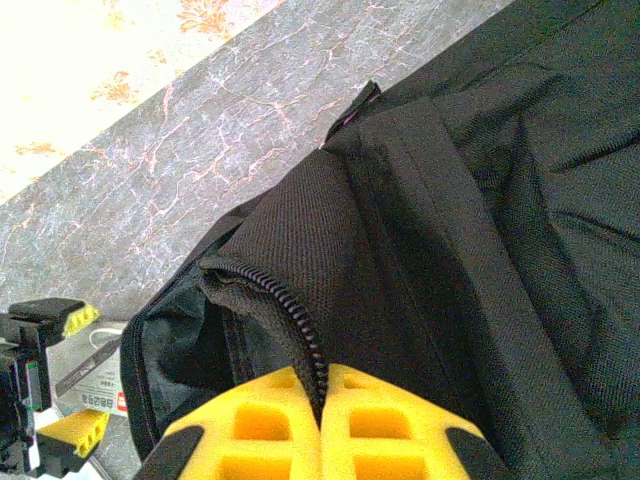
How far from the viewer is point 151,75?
0.435 m

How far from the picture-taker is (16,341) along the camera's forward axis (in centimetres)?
30.8

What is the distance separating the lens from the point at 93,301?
1.458 ft

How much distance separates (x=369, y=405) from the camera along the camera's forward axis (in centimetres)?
7.1

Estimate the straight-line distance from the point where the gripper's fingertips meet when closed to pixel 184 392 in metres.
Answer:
0.188

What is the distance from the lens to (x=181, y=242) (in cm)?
39.8

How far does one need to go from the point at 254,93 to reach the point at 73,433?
0.361m

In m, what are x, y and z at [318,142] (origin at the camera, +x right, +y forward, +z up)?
(-0.005, 0.344, 0.083)

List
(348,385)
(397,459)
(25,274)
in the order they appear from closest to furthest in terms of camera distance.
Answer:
1. (397,459)
2. (348,385)
3. (25,274)

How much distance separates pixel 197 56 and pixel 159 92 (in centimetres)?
6.4

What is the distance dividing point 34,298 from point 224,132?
0.341 meters

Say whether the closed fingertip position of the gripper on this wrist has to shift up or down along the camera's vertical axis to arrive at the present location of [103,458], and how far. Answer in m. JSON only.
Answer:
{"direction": "down", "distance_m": 0.194}

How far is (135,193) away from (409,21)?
0.334 metres

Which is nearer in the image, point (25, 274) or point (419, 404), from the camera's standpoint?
point (419, 404)

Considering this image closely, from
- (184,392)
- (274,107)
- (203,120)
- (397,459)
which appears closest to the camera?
(397,459)

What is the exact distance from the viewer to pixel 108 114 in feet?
1.544

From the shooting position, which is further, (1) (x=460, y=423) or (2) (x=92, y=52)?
(2) (x=92, y=52)

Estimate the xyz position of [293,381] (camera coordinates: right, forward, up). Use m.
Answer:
(-0.006, 0.081, -0.030)

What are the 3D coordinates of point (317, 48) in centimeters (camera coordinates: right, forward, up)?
(-0.6, 36.1, 17.5)

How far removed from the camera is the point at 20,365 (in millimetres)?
288

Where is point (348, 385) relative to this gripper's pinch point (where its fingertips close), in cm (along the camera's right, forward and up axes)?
(0.5, -1.2, 0.4)

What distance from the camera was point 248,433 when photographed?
72 mm

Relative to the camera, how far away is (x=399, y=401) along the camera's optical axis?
0.237 ft

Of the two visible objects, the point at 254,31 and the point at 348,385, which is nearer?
the point at 348,385

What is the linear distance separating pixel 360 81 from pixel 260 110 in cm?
10.3

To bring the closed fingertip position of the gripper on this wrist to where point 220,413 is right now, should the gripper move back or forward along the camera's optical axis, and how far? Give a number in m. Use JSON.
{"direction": "back", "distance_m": 0.025}

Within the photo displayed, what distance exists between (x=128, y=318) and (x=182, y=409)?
0.206 metres
